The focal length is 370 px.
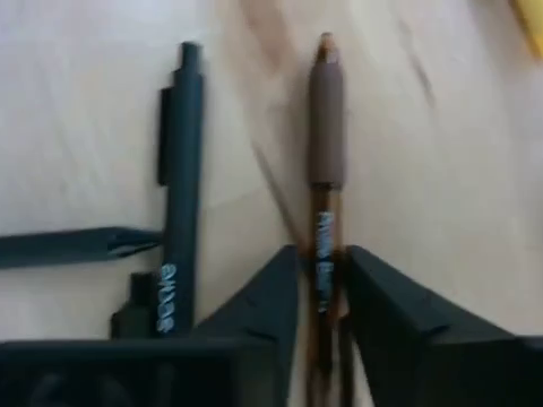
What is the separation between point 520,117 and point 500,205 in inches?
1.04

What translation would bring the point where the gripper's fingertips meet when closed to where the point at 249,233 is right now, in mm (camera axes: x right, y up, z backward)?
(-24, 11, 6)

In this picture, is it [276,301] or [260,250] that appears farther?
[260,250]

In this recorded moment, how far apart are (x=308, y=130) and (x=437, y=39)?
1.86 inches

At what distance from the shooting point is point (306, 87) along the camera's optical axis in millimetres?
104

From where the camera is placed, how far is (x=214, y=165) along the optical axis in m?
0.104

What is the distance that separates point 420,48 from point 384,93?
0.017 meters

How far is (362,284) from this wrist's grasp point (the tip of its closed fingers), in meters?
0.023

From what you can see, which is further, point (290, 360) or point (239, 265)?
point (239, 265)

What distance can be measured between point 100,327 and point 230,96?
0.243 ft

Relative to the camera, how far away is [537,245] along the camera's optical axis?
0.330 feet

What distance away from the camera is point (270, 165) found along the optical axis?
0.103 metres

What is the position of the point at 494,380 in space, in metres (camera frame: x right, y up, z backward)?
(0.025, -0.020, -0.040)

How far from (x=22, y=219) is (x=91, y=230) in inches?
0.94

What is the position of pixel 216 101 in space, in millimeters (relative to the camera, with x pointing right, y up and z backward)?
(-15, 29, -105)

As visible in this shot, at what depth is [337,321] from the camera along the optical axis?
3.72 inches

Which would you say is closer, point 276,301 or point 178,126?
point 276,301

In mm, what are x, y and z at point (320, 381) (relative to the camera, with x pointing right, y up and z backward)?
(13, -46, -94)

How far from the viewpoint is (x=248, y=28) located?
105mm

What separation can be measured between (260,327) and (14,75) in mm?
102

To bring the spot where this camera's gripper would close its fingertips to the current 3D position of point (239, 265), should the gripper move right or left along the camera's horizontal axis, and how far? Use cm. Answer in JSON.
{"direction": "left", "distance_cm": 2.7}

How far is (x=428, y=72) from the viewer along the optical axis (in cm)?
10.3

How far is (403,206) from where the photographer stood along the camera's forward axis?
0.103 metres

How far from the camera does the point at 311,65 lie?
104 millimetres
